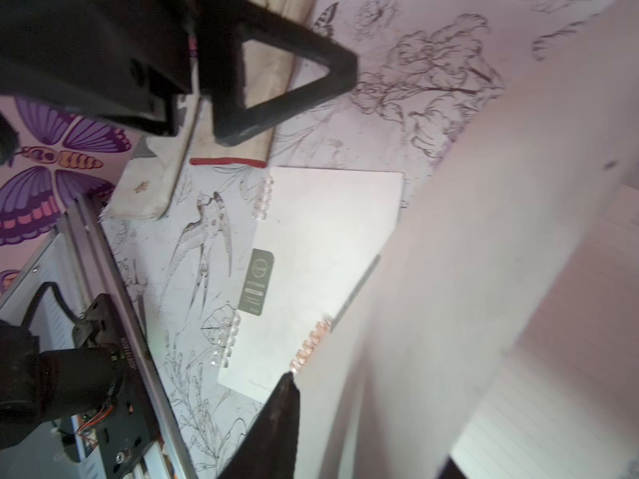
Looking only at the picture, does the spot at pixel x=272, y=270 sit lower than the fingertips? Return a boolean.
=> False
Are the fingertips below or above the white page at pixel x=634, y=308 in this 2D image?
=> Below
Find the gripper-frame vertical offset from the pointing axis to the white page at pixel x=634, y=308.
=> Down 0.026 metres
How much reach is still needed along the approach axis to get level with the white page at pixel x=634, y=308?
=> Around 0.070 metres
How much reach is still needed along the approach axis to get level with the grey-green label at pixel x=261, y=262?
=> Around 0.179 metres
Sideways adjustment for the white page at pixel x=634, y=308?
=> Right 0.184 metres
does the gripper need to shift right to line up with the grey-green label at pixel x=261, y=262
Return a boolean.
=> False
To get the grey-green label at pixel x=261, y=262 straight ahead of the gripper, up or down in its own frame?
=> Down
